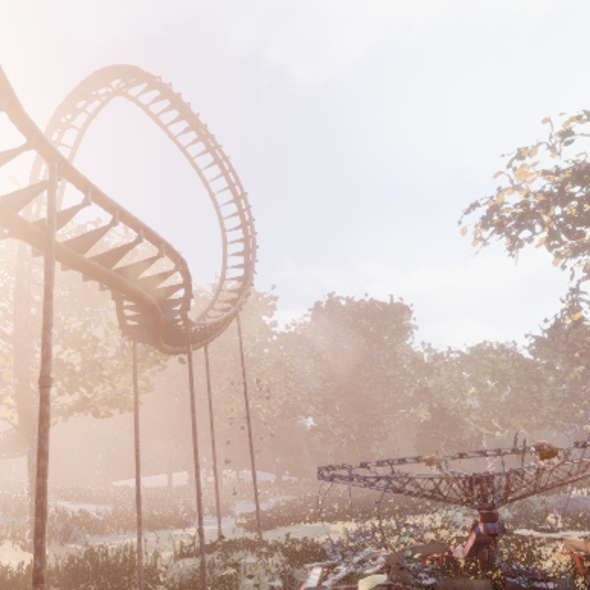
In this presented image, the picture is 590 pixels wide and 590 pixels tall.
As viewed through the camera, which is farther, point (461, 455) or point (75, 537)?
point (75, 537)

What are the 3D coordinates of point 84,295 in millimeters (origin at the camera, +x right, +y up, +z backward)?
(-13132, -27, -28557)

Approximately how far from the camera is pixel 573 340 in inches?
2541

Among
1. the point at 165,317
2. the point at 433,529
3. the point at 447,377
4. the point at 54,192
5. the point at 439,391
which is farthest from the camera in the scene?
the point at 447,377

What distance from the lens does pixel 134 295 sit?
1151 centimetres

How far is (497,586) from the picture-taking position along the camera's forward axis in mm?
14845

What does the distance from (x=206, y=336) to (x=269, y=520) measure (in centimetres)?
1834

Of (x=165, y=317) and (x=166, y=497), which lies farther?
(x=166, y=497)

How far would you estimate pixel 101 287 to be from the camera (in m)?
12.3

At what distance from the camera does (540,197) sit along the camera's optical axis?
39796mm

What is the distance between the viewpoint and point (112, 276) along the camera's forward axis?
10.5 meters

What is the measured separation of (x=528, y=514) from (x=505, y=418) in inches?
1550

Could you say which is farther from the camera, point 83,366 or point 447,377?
point 447,377

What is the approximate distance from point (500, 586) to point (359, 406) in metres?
54.0

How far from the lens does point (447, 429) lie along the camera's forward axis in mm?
56310

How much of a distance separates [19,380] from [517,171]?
3524cm

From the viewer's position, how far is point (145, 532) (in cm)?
3432

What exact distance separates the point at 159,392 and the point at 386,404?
3361 centimetres

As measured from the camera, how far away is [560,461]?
38.8 feet

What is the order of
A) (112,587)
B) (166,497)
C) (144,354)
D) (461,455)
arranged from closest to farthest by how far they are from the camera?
(461,455) < (112,587) < (144,354) < (166,497)

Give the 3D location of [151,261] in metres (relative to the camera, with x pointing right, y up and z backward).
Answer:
(-3.47, 0.78, -11.24)

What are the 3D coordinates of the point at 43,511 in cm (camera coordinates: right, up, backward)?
(-346, -297, -616)

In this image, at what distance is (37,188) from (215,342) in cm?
6735
